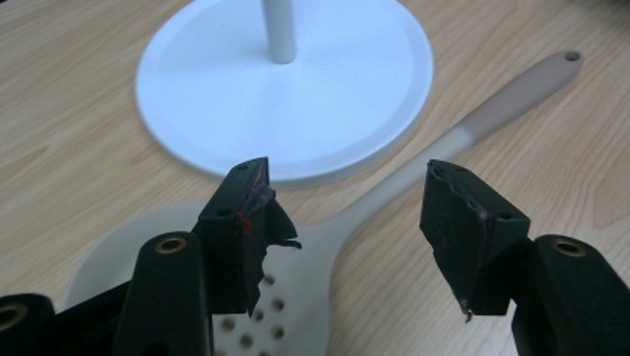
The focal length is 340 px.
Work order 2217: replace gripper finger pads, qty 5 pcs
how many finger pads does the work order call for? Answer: The work order calls for 5 pcs.
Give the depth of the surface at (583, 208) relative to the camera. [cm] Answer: Approximately 18.8 cm
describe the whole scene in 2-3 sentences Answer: The view looks down past two worn gripper fingers at a wood-grain tabletop. A pale spatula with round holes in its head lies diagonally, its handle pointing to the upper right. Behind it is a white disc-shaped base with a thin post rising from its middle.
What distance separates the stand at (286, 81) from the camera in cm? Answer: Approximately 23.4 cm
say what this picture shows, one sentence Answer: A gripper is held open above a slotted kitchen turner lying on a wood-grain surface, next to a round white base with a post.
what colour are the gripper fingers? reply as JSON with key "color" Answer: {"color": "black"}
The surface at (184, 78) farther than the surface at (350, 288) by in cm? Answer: Approximately 6.6 cm
